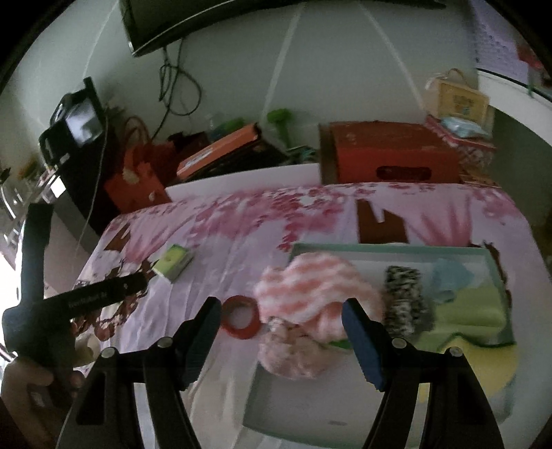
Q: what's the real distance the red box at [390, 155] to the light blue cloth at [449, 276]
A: 329mm
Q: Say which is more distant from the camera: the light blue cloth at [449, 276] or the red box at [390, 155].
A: the red box
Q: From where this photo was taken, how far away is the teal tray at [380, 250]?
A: 255mm
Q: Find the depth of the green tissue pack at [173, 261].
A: 320mm
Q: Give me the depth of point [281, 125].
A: 599mm
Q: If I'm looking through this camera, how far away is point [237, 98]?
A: 580mm
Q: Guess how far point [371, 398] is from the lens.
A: 156mm
